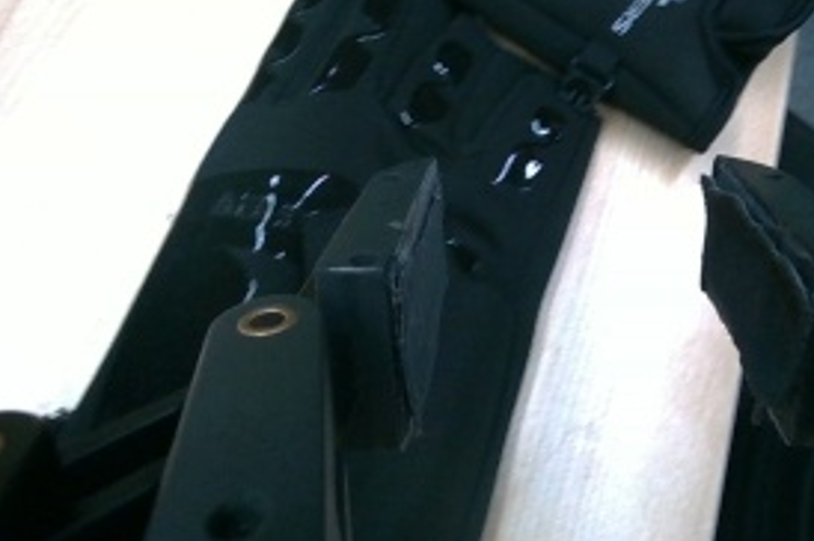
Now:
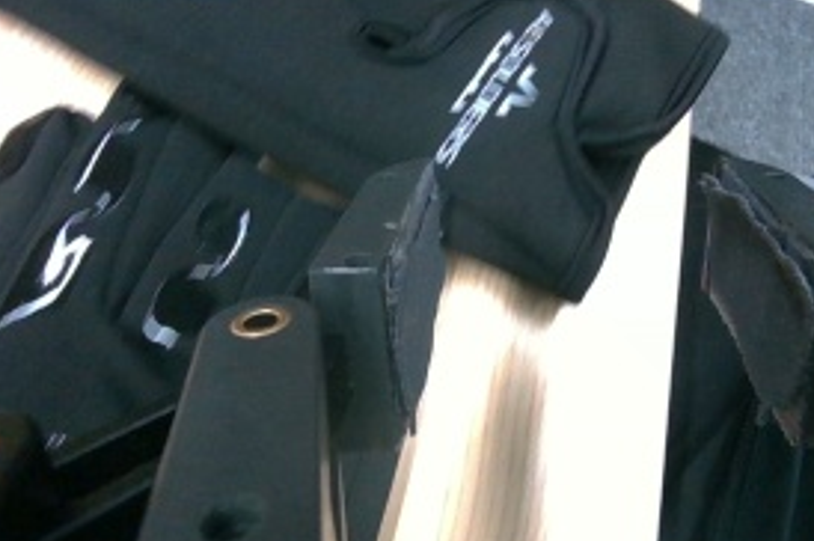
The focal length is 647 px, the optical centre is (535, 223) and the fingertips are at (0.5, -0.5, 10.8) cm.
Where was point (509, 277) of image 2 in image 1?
[651, 131]
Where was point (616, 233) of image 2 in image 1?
[736, 108]
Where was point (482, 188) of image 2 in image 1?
[643, 56]
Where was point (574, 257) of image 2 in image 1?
[707, 114]
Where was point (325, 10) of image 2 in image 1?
out of view
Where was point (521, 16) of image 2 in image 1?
out of view
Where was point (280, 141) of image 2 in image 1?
[498, 5]
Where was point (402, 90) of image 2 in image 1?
out of view
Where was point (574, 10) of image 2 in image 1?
out of view
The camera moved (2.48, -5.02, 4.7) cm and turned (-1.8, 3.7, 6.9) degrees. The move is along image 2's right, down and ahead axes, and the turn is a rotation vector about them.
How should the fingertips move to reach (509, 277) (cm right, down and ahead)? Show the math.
In image 1: (651, 131)
Lens distortion: small
With the camera's turn undone = (651, 131) rotated by (1.8, -3.7, -6.9) degrees = (596, 100)
Parallax in y = 100 − 277 = -177 px
Pixels from centre = 100 − 223 = -123 px
Depth = (focal length × move down − pixels from centre × move ahead) / parallax = (647 × (-5.02) − (-123) × 4.7) / (-177) = (-3247.94 − (-578.1)) / (-177) = -2669.84 / (-177) = 15.1 cm
Right of the camera = (x − centre x) × depth / focal length = (509 − 535) × 15.1 / 647 = -0.6 cm
Down from the camera = (y − centre y) × depth / focal length = (277 − 223) × 15.1 / 647 = 1.3 cm
Offset = (right, down, depth) − fingertips = (-0.6, 1.3, 15.1) − (0.5, -0.5, 10.8) = (-1.1, 1.8, 4.3) cm
Would the fingertips close on that exact spot? no
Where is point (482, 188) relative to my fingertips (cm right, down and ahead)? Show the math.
In image 1: (643, 56)
Lens distortion: small
With the camera's turn undone = (643, 56) rotated by (1.8, -3.7, -6.9) degrees = (579, 26)
Parallax in y = 26 − 188 = -162 px
Pixels from centre = 26 − 223 = -197 px
Depth = (focal length × move down − pixels from centre × move ahead) / parallax = (647 × (-5.02) − (-197) × 4.7) / (-162) = (-3247.94 − (-925.9)) / (-162) = -2322.04 / (-162) = 14.3 cm
Right of the camera = (x − centre x) × depth / focal length = (482 − 535) × 14.3 / 647 = -1.2 cm
Down from the camera = (y − centre y) × depth / focal length = (188 − 223) × 14.3 / 647 = -0.8 cm
Offset = (right, down, depth) − fingertips = (-1.2, -0.8, 14.3) − (0.5, -0.5, 10.8) = (-1.7, -0.3, 3.5) cm
Would the fingertips close on that exact spot? no
